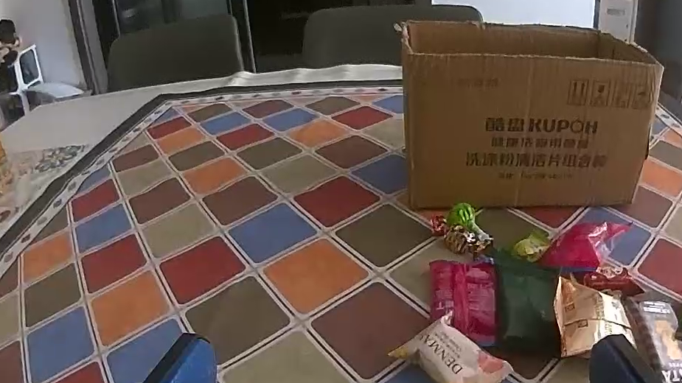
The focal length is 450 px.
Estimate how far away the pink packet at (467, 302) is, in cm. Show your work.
Real span ≈ 4.4 cm
Edge pixels: (431, 303), (494, 302)
Span in the image = √((494 − 431)² + (303 − 302)²) = 63 px
Distance from the camera = focal length × real span ÷ span in the image = 450 × 4.4 ÷ 63 = 31.4 cm
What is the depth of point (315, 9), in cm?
320.5
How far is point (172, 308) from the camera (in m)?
0.325
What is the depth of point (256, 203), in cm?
44.5
